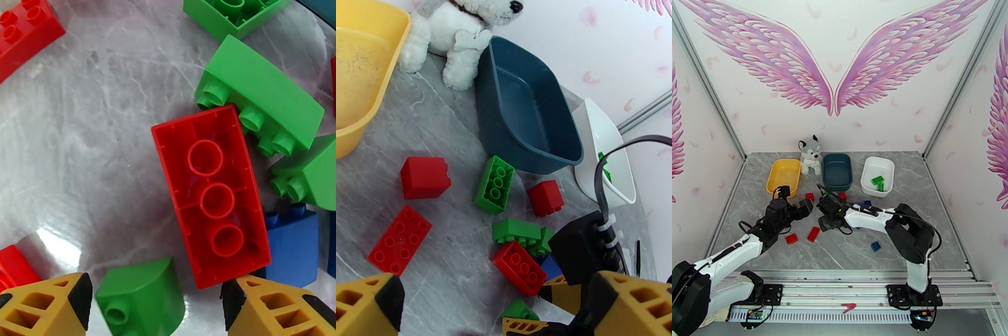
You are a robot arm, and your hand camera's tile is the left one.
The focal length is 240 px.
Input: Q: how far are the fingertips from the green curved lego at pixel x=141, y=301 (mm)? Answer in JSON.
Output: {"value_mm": 15}
